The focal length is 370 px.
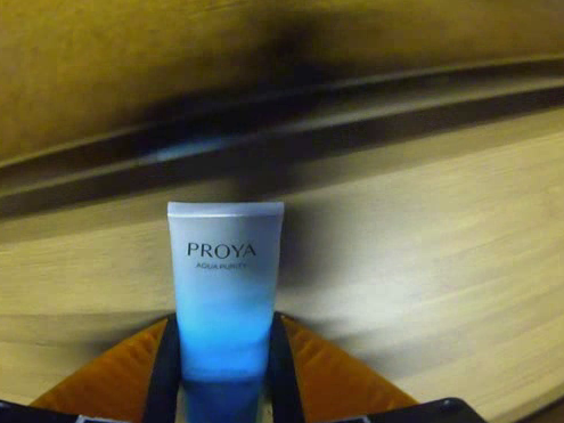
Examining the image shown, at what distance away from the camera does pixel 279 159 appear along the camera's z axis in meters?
0.139

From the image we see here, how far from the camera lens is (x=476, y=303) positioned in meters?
0.140

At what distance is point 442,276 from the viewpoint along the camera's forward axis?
5.50 inches

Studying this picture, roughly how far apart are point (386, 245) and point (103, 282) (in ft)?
0.381

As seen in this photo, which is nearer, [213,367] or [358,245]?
[213,367]

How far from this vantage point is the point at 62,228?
0.142 m

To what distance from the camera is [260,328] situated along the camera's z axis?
118mm

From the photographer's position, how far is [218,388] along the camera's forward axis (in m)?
0.117

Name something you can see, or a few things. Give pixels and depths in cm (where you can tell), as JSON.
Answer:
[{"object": "pale wooden drawer floor", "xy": [460, 269], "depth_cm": 14.0}, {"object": "white-and-blue plastic tube", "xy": [225, 292]}, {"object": "glossy wooden tabletop", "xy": [131, 18]}]

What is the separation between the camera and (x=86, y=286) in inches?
5.60

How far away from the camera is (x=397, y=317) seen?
0.140 metres

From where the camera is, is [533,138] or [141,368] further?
[533,138]

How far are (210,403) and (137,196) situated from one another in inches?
3.80

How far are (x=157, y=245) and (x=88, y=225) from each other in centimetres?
3.3

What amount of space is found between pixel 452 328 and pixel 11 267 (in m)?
0.201

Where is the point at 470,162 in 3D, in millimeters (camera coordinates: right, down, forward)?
(78, -21, 139)

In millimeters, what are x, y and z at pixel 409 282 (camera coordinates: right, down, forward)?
(51, 32, 140)
